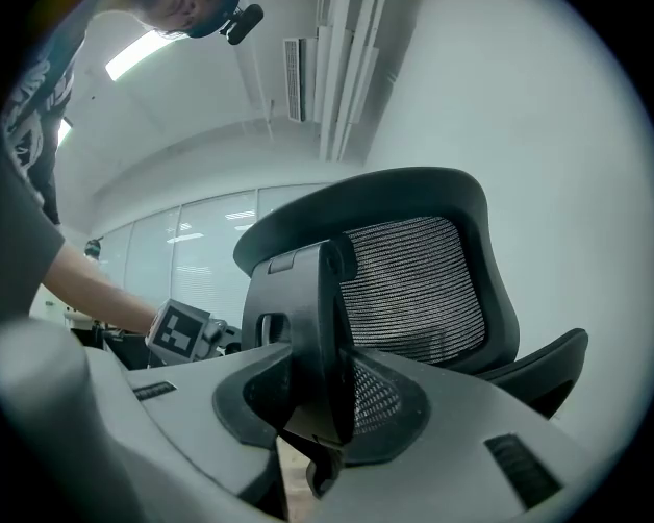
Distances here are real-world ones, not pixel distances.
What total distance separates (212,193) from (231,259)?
92.6 cm

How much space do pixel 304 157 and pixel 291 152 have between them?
20.6 centimetres

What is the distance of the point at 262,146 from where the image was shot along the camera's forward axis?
178.1cm

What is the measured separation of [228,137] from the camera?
1772 mm

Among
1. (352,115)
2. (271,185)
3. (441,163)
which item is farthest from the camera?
(271,185)

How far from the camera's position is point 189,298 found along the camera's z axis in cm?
129.9

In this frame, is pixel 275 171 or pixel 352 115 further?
pixel 275 171

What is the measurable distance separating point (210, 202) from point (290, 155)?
1146 millimetres

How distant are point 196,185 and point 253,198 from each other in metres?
0.902

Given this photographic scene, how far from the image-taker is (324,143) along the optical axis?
1578 millimetres

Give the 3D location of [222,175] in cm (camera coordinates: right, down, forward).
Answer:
(-133.2, -109.5, 163.9)

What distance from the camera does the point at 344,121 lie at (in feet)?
4.273

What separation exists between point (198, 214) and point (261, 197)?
0.808 meters

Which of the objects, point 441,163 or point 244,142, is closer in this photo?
point 441,163

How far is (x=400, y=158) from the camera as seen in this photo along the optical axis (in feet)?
3.639

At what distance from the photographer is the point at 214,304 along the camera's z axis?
1325mm

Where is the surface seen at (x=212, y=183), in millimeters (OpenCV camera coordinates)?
(-1431, -974, 1602)

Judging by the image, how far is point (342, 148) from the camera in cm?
165.2

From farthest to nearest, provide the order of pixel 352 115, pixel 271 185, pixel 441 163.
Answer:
pixel 271 185 > pixel 352 115 > pixel 441 163

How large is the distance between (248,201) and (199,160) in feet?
4.002

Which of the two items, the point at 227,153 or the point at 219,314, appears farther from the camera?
the point at 227,153

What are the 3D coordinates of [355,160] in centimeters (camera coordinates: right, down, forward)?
(38.1, -133.4, 186.4)

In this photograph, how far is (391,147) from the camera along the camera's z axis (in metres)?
1.195
